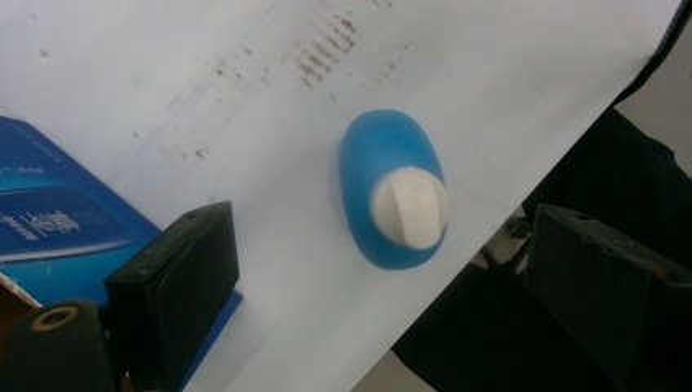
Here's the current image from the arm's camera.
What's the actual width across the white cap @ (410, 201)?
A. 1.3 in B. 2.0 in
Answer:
A
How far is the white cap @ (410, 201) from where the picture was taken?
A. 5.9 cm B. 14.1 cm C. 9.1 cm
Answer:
B
